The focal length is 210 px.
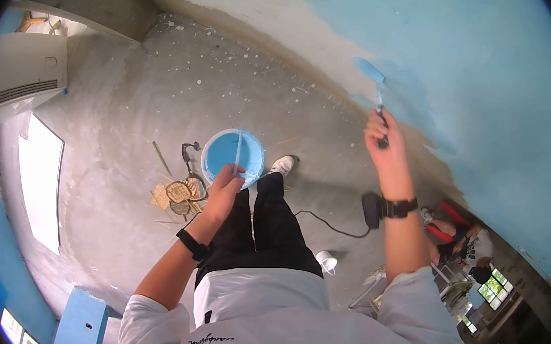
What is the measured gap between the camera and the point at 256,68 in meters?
1.00

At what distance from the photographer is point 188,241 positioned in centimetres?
35.3

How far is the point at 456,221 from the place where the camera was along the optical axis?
1556 mm

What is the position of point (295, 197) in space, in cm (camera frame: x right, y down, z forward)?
(13.1, 16.9, 137.1)

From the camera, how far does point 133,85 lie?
85.4 cm

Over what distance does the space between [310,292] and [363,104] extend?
2.542 feet

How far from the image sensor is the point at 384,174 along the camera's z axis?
1.159 feet

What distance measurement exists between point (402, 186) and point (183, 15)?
3.898ft

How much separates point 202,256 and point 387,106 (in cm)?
80.0

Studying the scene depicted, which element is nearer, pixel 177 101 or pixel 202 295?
pixel 202 295

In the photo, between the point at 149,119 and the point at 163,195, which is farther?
the point at 163,195

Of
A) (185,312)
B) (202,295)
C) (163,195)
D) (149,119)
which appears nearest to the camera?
(185,312)

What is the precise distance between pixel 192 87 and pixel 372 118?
92.9 cm

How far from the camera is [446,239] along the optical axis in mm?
1557

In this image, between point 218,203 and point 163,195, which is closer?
point 218,203

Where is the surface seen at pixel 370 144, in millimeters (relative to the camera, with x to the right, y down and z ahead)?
(184, -53, 368)

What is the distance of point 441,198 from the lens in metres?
1.83

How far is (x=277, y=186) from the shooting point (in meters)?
1.07

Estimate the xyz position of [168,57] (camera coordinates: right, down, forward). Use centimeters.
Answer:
(-56.4, -60.2, 85.4)

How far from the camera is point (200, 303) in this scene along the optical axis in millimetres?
440

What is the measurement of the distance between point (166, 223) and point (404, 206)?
53.11 inches

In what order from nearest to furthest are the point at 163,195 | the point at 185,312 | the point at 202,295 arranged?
the point at 185,312 → the point at 202,295 → the point at 163,195

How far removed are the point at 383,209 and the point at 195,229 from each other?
354 mm
